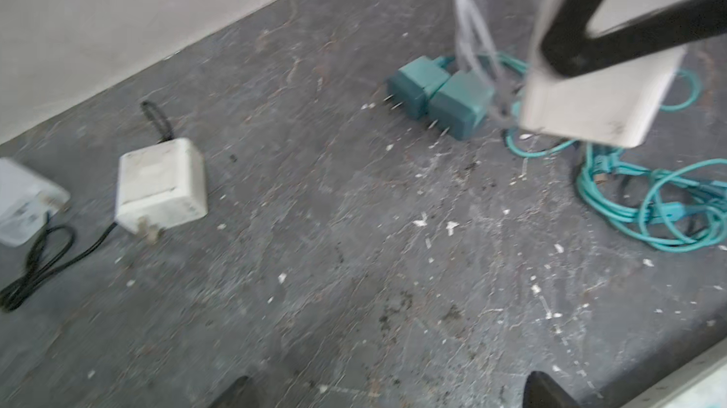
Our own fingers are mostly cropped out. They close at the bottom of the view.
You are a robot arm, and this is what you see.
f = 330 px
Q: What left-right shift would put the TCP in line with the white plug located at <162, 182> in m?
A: 0.172 m to the left
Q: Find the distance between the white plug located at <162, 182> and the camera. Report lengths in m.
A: roughly 0.249 m
